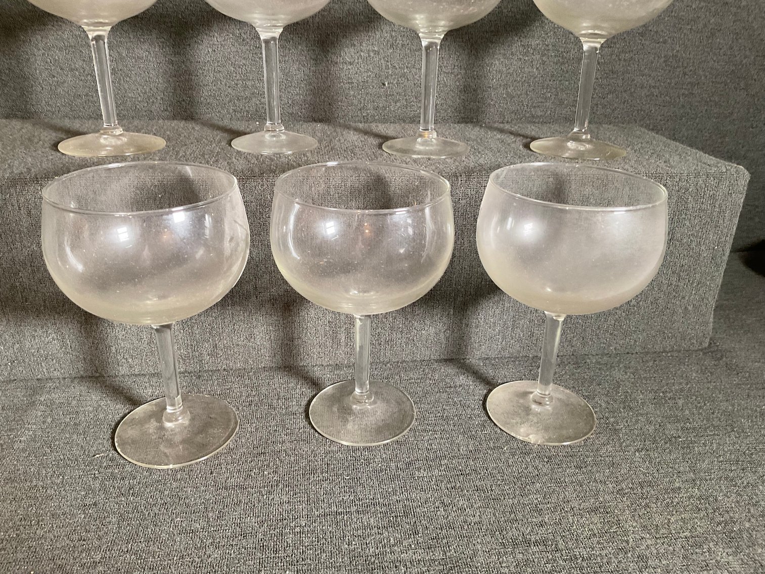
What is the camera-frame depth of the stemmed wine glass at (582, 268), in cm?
42.3
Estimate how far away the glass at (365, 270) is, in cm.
42.2
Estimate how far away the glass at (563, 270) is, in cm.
42.3
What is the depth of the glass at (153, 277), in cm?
39.4
